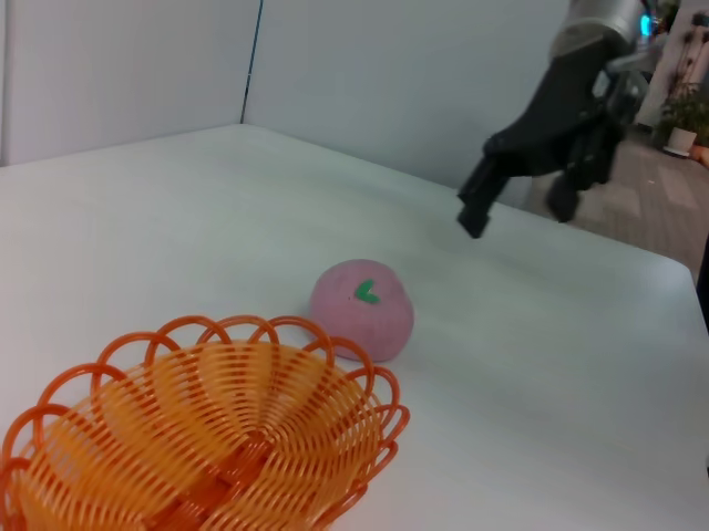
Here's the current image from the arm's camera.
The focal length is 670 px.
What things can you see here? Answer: Orange woven basket, pink round object, white table, robot gripper, potted plant
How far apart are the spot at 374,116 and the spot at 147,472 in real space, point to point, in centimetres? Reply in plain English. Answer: My estimate is 65.0 centimetres.
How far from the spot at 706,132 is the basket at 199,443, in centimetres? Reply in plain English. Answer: It comes to 487.5 centimetres.
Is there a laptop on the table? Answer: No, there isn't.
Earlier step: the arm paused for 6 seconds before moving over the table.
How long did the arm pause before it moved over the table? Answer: 6 seconds
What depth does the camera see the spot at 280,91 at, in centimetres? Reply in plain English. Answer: The depth is 86.8 centimetres.
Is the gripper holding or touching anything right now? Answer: No, the gripper is empty and isn't touching anything.
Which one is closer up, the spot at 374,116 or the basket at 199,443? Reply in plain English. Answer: The basket at 199,443 sits closer.
